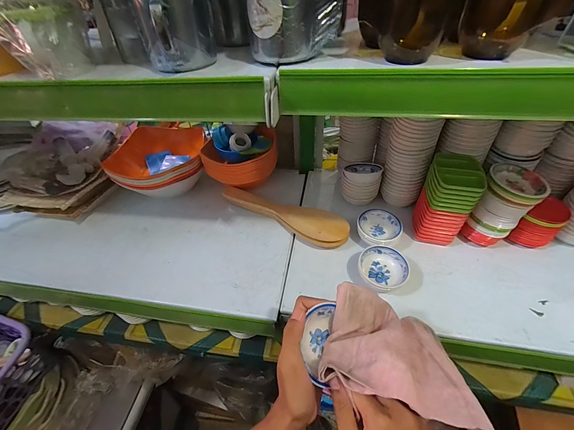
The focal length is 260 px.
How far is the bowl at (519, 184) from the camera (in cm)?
46.8
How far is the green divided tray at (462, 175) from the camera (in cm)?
46.7
